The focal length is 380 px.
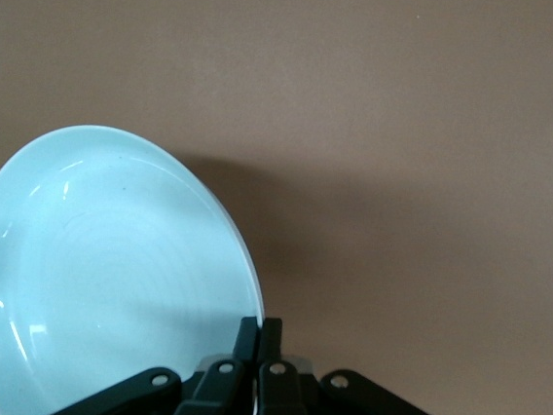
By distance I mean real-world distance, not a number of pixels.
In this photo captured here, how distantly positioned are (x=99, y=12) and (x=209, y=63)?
0.097m

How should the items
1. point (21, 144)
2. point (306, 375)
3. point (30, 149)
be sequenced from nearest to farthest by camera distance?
point (306, 375) < point (30, 149) < point (21, 144)

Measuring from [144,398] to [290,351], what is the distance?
276mm

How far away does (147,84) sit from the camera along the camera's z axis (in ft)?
1.035

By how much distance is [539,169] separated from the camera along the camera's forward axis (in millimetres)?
322

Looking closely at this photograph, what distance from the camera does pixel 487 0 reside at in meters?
0.296

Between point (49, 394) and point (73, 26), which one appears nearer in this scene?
point (49, 394)

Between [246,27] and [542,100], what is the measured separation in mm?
257

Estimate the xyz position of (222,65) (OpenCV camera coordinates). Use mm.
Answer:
(-44, -117, 311)

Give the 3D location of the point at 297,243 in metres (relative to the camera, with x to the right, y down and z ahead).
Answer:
(0.019, 0.032, 0.340)

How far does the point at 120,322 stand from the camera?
0.671 feet

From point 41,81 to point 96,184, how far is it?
190mm

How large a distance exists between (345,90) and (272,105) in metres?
0.063

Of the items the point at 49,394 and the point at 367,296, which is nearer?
the point at 49,394

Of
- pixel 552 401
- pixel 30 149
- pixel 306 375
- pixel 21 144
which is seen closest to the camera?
pixel 306 375

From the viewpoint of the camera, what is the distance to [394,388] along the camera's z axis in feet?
1.206

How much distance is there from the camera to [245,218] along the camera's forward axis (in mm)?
336

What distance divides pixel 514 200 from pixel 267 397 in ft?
1.040

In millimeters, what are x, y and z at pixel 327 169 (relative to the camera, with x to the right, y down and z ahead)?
(45, -33, 326)

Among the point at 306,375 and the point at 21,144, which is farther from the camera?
the point at 21,144

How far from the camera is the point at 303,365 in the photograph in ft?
0.442

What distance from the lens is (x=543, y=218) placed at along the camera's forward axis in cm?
33.0

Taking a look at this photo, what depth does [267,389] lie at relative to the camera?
0.108 metres
